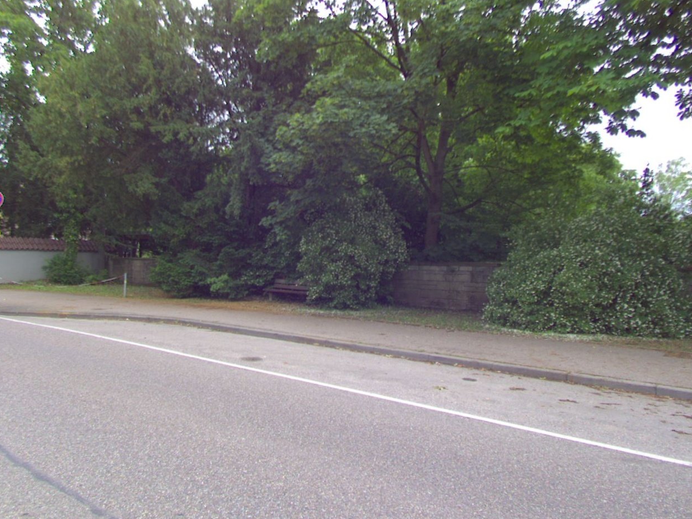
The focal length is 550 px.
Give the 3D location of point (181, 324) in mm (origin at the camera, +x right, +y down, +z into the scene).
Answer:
(-3651, 1386, 12085)

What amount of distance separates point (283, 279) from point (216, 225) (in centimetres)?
275

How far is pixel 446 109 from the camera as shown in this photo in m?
13.1

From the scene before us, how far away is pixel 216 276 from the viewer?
1732 centimetres

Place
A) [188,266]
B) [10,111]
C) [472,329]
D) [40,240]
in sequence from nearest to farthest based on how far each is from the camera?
[472,329]
[188,266]
[10,111]
[40,240]

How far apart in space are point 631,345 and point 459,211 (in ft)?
26.6

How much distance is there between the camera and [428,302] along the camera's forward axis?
15.9m

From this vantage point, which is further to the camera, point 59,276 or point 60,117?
point 59,276

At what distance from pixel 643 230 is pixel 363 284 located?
25.6ft

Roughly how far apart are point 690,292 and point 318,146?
27.0ft

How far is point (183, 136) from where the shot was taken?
598 inches

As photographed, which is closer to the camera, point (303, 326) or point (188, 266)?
point (303, 326)

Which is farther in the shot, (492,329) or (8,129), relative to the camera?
(8,129)

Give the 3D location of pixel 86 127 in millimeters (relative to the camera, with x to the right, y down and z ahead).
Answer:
(-7074, -3502, 14463)

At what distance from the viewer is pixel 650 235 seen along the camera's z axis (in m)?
11.3

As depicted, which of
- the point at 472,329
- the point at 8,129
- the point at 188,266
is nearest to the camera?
the point at 472,329

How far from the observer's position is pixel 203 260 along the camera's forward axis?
57.4 ft

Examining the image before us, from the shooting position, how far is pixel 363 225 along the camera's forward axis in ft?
48.8

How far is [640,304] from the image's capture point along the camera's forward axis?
1102cm

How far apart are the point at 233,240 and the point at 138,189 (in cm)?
344

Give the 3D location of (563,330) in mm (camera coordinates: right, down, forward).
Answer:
(4100, 1294, 11012)

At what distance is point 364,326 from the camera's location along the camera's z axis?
11.9m

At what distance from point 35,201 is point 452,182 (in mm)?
18973
